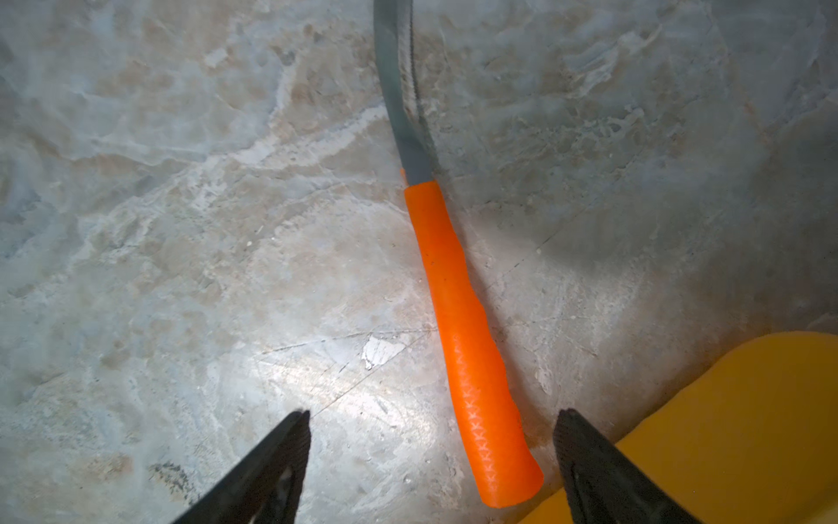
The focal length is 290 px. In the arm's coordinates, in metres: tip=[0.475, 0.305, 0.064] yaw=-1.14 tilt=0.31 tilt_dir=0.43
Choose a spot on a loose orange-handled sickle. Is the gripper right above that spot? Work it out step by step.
Loose orange-handled sickle: pixel (467, 339)
Where the gripper would land: (428, 347)
Offset right in the picture ~ 0.018 m
Offset up in the picture ~ 0.010 m
Picture right, in the arm's axes = (cos(yaw), sin(yaw)) = (cos(-1.14), sin(-1.14)) = (0.418, -0.909)
Picture up, in the arm's axes = (-sin(yaw), cos(yaw)) = (0.909, 0.418)
Move = offset right * picture right + offset up * picture up = 0.018 * (0.418, -0.909) + 0.010 * (0.909, 0.418) = (0.017, -0.012) m
Target = tip + move = (0.475, 0.305) + (0.017, -0.012) = (0.492, 0.293) m
Length of the move = sqrt(0.017**2 + (-0.012)**2) = 0.021 m
Lined up (within 0.02 m)? 0.021 >= 0.02, so no
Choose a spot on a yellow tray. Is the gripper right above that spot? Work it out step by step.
Yellow tray: pixel (726, 431)
Where the gripper would land: (428, 347)
Offset right in the picture ~ 0.110 m
Offset up in the picture ~ -0.011 m
Picture right, in the arm's axes = (cos(yaw), sin(yaw)) = (cos(-1.14), sin(-1.14)) = (0.418, -0.909)
Picture up, in the arm's axes = (-sin(yaw), cos(yaw)) = (0.909, 0.418)
Move = offset right * picture right + offset up * picture up = 0.110 * (0.418, -0.909) + (-0.011) * (0.909, 0.418) = (0.036, -0.105) m
Target = tip + move = (0.475, 0.305) + (0.036, -0.105) = (0.511, 0.200) m
Length of the move = sqrt(0.036**2 + (-0.105)**2) = 0.111 m
Lined up (within 0.02 m)? 0.111 >= 0.02, so no
